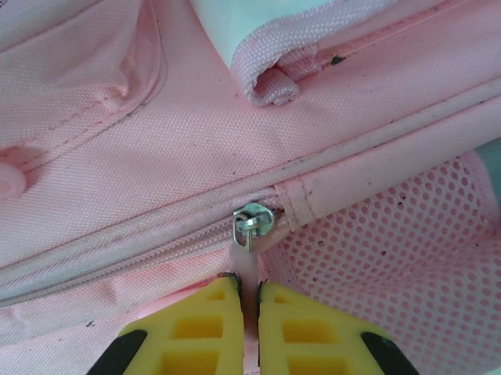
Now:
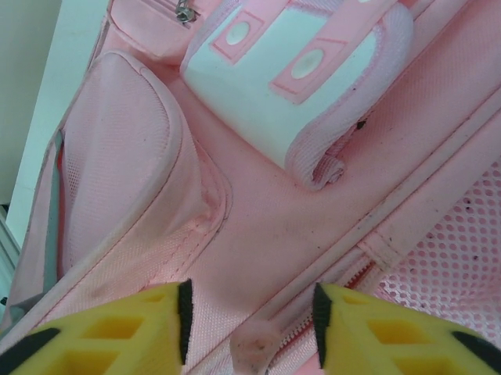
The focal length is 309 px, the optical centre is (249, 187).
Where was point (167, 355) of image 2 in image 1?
on the gripper
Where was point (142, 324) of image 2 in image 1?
on the gripper
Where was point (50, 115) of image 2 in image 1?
out of view
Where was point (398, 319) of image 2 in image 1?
on the gripper
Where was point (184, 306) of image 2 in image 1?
on the gripper
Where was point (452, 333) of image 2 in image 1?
on the gripper
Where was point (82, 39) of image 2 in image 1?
out of view
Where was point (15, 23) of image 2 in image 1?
out of view
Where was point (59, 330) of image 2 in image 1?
on the gripper
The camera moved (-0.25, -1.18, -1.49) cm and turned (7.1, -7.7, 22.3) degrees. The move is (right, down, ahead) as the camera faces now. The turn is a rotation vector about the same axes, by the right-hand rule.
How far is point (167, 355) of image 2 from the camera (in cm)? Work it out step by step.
Same point in image 1: it moves with the camera, so can't triangulate
Depth ≈ 6.8 cm
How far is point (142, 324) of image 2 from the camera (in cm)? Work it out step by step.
Same point in image 1: it moves with the camera, so can't triangulate
Depth ≈ 6.8 cm
